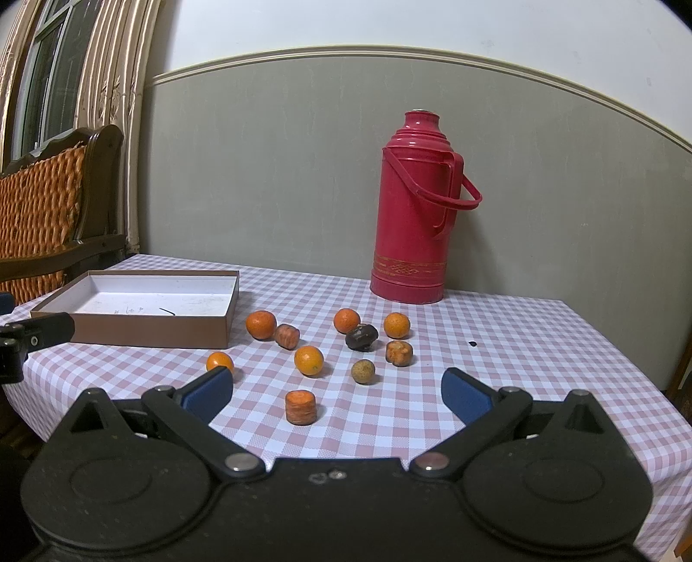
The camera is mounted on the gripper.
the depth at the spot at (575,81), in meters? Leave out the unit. 0.506
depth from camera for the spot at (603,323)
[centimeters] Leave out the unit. 65.2
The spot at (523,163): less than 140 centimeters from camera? Yes
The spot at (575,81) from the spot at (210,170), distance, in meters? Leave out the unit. 0.989
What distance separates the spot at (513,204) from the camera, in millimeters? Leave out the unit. 632
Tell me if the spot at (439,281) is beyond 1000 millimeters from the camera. No
